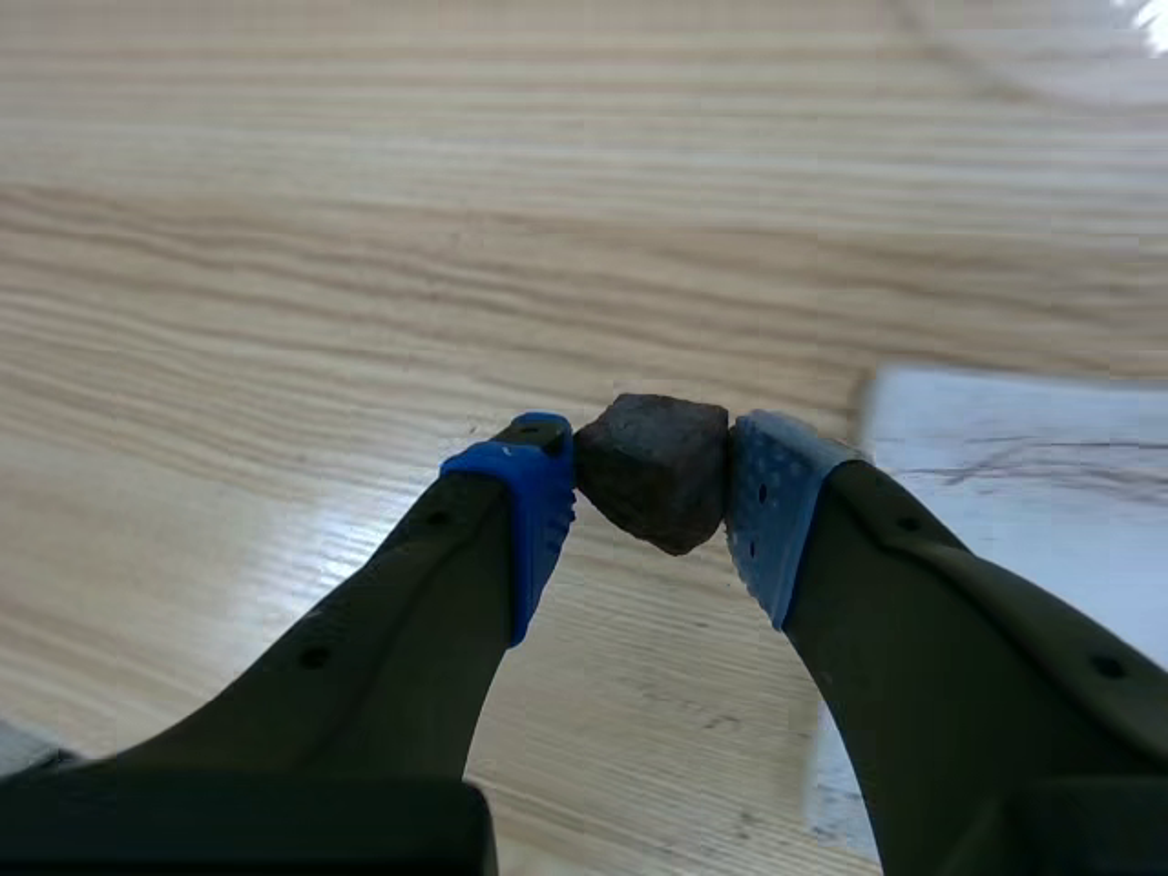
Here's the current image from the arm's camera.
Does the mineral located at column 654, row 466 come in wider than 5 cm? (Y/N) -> N
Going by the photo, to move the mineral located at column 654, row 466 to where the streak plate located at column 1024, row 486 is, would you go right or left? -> Right
